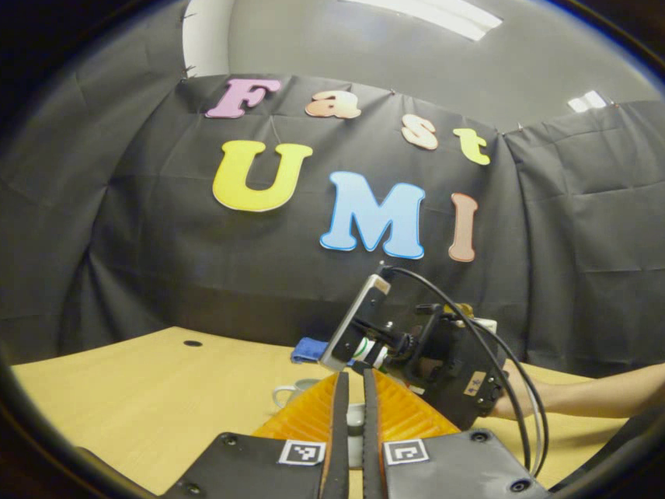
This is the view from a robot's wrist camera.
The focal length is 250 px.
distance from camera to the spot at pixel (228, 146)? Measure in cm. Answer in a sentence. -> The z-distance from the camera to the spot at pixel (228, 146) is 85.6 cm.
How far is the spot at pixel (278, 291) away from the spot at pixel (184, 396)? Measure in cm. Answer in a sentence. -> The actual distance between the spot at pixel (278, 291) and the spot at pixel (184, 396) is close to 50.4 cm.
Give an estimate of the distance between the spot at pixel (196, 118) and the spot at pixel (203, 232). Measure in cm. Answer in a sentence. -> The distance separating the spot at pixel (196, 118) and the spot at pixel (203, 232) is roughly 64.8 cm.
